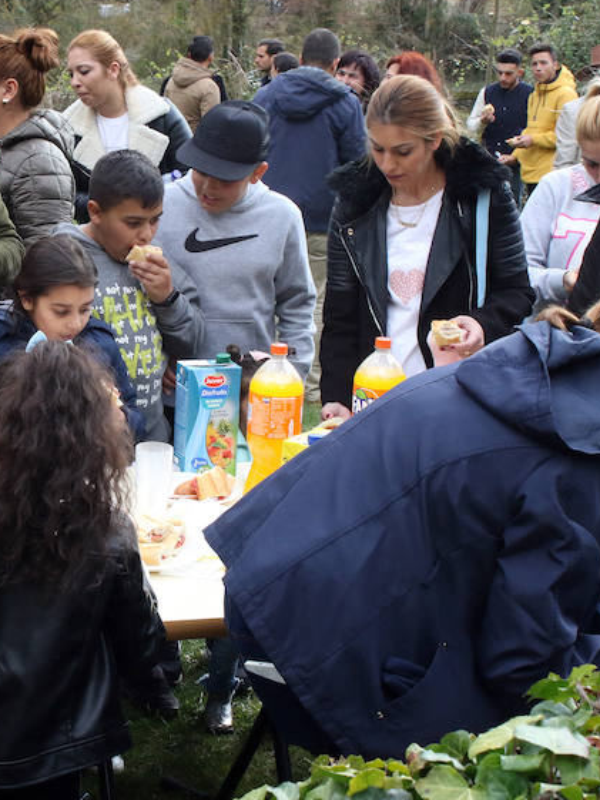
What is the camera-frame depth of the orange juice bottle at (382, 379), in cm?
309.6
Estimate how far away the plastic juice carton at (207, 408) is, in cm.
320.5
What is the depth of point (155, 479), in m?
2.941
